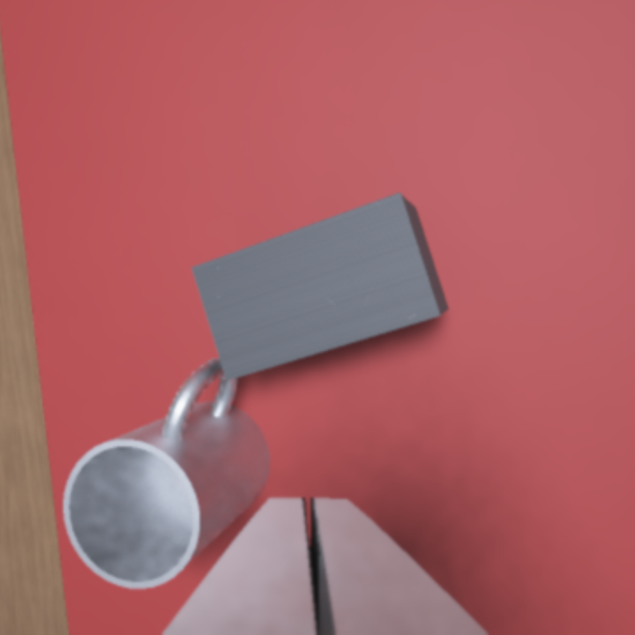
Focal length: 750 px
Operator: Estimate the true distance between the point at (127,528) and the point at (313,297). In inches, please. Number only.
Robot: 6.2
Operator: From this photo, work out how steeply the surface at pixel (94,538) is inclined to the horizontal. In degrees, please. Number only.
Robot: 90
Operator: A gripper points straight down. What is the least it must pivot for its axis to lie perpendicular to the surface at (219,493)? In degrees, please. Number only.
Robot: 90
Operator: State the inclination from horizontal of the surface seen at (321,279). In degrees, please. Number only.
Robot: 0
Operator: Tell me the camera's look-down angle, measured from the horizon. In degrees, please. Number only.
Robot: 77
